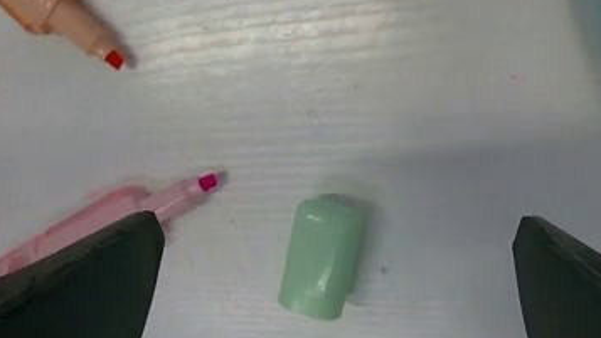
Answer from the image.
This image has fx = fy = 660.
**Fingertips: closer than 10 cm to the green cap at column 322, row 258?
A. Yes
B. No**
A

